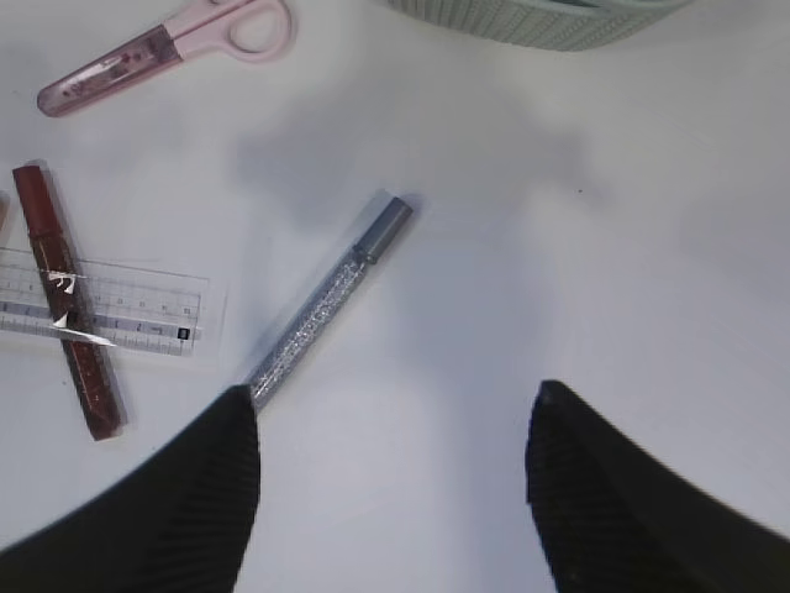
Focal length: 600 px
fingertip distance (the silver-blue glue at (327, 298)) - 16.5cm
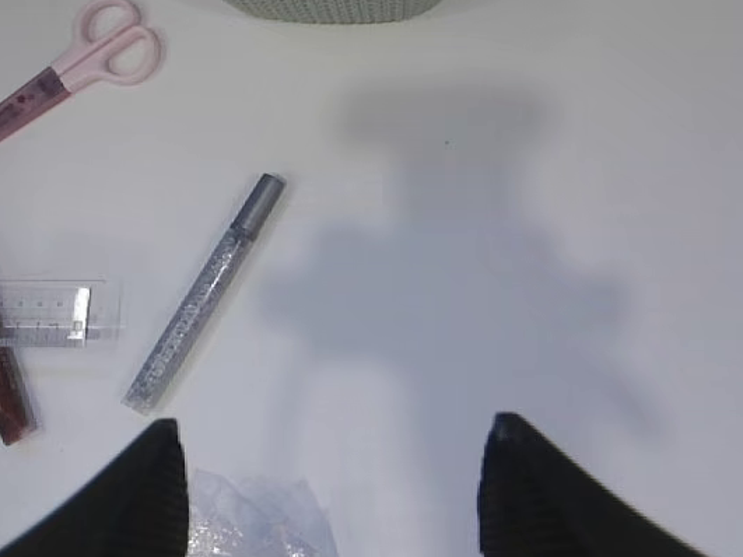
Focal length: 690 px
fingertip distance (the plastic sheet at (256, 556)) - 21.6cm
